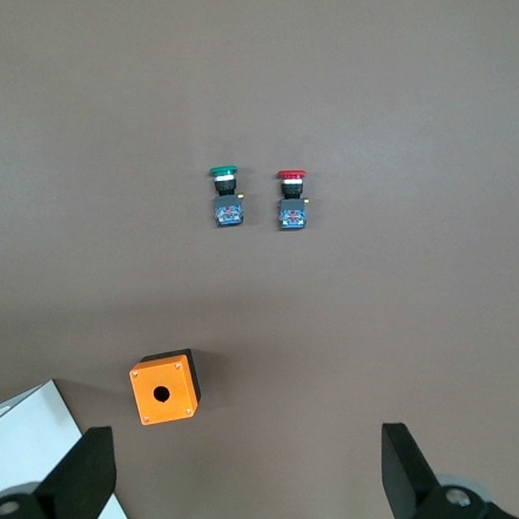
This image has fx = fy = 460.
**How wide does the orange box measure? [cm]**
Approx. 8.4 centimeters.

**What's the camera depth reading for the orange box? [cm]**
Approx. 60.5 centimeters.

